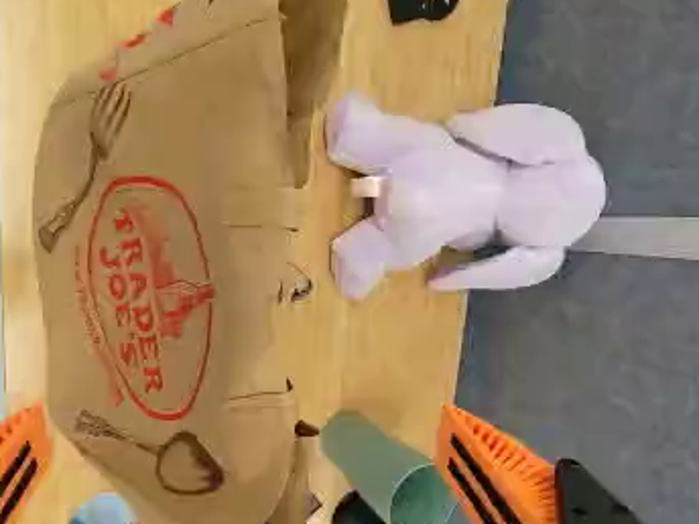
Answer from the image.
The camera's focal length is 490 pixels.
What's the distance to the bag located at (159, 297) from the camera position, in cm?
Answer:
Roughly 33.6 cm from the viewpoint.
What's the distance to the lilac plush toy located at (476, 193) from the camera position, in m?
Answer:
I'd say 0.576 m.
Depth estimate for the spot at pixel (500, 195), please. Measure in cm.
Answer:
It's roughly 58.7 cm from the lens.
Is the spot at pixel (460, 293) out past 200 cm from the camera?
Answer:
no
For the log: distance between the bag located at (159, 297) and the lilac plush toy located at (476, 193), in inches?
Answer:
Just about 14.7 in.
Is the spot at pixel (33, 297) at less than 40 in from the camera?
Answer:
yes
